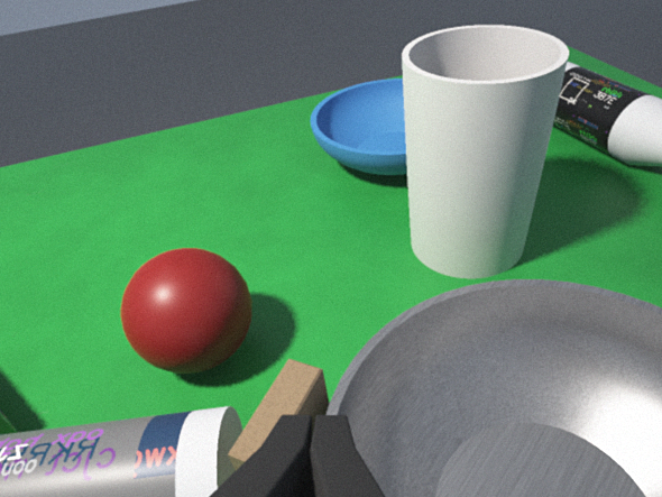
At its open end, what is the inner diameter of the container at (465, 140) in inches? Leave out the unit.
3.0
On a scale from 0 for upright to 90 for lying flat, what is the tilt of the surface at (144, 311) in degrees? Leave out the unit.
42
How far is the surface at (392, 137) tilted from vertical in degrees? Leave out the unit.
89
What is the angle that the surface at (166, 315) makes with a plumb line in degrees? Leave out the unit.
40
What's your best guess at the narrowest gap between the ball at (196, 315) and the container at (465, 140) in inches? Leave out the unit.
4.4
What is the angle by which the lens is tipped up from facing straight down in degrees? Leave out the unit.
51
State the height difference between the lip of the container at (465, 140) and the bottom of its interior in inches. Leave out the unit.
4.9
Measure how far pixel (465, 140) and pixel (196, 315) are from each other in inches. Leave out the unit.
6.2
